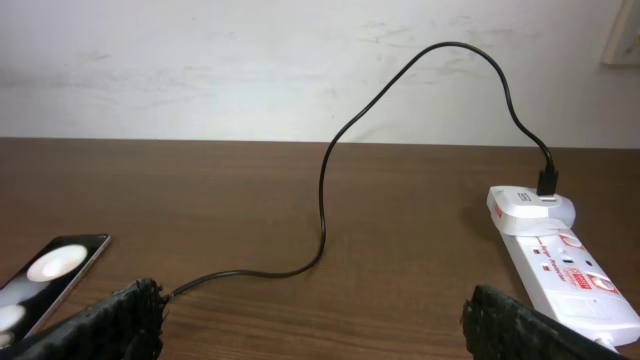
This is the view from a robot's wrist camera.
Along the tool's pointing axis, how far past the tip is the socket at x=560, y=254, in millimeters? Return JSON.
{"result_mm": 175}

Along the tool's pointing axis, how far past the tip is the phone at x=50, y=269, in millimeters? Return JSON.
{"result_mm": 204}

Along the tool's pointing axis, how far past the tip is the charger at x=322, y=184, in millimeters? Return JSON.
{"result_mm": 357}

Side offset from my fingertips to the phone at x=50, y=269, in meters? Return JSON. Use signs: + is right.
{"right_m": -0.293}

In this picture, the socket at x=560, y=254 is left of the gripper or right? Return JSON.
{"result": "right"}

